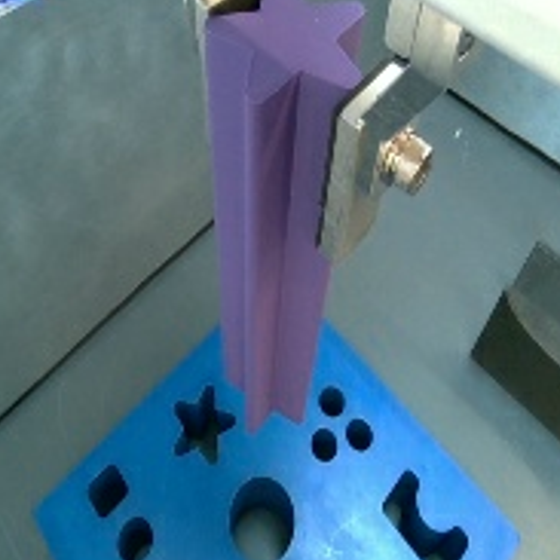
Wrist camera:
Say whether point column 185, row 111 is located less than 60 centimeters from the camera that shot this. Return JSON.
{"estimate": true}

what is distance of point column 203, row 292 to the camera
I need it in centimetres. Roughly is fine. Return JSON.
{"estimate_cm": 46}

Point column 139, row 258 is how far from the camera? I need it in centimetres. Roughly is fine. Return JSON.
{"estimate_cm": 45}

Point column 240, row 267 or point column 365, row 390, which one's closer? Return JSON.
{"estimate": "point column 240, row 267"}

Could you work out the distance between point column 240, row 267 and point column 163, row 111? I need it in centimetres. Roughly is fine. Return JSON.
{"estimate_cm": 32}

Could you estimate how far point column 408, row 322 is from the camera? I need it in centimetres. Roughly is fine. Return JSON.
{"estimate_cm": 45}

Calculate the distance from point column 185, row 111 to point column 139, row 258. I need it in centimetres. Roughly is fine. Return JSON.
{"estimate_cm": 12}

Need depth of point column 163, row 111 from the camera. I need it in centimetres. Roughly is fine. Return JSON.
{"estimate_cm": 45}

